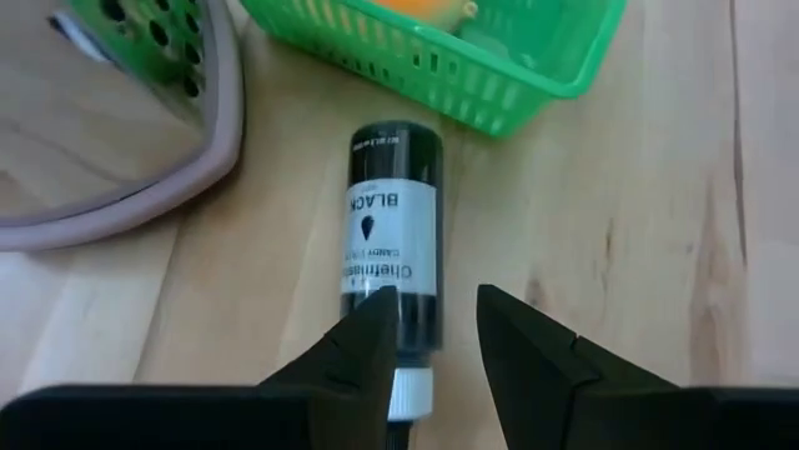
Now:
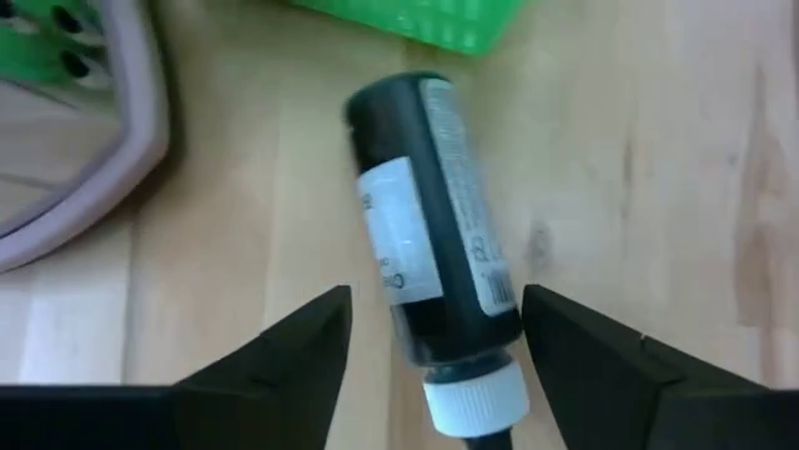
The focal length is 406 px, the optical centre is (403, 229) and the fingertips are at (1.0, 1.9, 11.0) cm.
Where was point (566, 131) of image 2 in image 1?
[563, 209]
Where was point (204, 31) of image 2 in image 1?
[276, 80]
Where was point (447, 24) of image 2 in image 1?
[482, 109]
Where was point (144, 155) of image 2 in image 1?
[216, 167]
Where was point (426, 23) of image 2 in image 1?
[464, 105]
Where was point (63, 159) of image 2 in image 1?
[147, 159]
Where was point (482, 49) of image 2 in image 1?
[503, 133]
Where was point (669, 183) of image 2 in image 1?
[640, 261]
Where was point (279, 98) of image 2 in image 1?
[329, 143]
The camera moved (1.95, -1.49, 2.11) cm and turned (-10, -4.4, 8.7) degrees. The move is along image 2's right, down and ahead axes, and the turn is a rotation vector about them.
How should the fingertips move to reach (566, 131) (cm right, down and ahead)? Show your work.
In image 1: (563, 209)
Lens distortion: small
Without the rotation = (563, 209) rotated by (10, 4.4, -8.7) degrees = (595, 106)
Parallax in x = 595 - 566 = 29 px
Pixels from centre = 595 - 403 = 192 px
Depth = (focal length * move right - pixels from centre * move ahead) / parallax = (406 * 1.95 - 192 * 2.11) / 29 = (791.7 - 405.12) / 29 = 386.58 / 29 = 13.3 cm
Right of the camera = (x - centre x) * depth / focal length = (566 - 403) * 13.3 / 406 = 5.3 cm
Down from the camera = (y - centre y) * depth / focal length = (131 - 229) * 13.3 / 406 = -3.2 cm
Offset = (right, down, depth) - fingertips = (5.3, -3.2, 13.3) - (1.0, 1.9, 11.0) = (4.3, -5.1, 2.3) cm
Would the fingertips close on that exact spot? no
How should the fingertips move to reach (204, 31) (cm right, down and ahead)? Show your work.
In image 1: (276, 80)
Lens distortion: small
Without the rotation = (276, 80) rotated by (10, 4.4, -8.7) degrees = (273, 19)
Parallax in x = 273 - 204 = 69 px
Pixels from centre = 273 - 403 = -130 px
Depth = (focal length * move right - pixels from centre * move ahead) / parallax = (406 * 1.95 - (-130) * 2.11) / 69 = (791.7 - (-274.3)) / 69 = 1066 / 69 = 15.4 cm
Right of the camera = (x - centre x) * depth / focal length = (204 - 403) * 15.4 / 406 = -7.5 cm
Down from the camera = (y - centre y) * depth / focal length = (31 - 229) * 15.4 / 406 = -7.5 cm
Offset = (right, down, depth) - fingertips = (-7.5, -7.5, 15.4) - (1.0, 1.9, 11.0) = (-8.5, -9.4, 4.4) cm
Would the fingertips close on that exact spot? no
